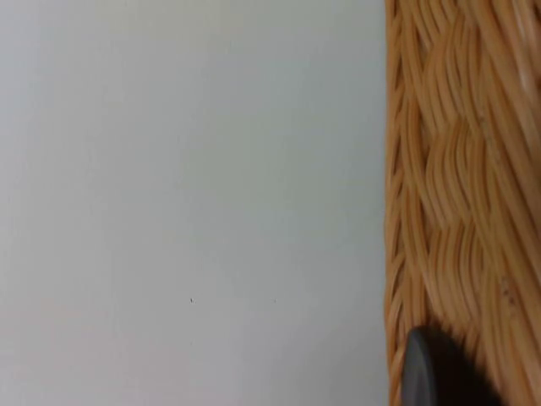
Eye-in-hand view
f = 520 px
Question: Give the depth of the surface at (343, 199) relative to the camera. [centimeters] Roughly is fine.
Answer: 23 cm.

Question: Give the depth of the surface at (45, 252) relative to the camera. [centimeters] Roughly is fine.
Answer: 18 cm.

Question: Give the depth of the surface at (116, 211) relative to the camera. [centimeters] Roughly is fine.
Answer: 19 cm.

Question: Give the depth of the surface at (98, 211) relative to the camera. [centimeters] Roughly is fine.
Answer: 19 cm.

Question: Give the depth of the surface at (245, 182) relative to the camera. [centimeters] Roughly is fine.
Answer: 22 cm.

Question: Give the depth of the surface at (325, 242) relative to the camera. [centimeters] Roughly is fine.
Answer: 23 cm.

